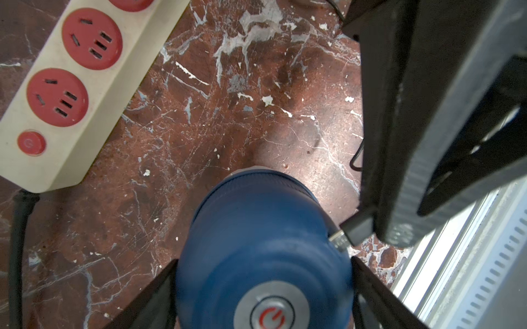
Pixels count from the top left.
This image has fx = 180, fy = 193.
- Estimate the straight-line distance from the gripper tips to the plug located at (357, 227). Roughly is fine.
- 5 cm from the fingertips.
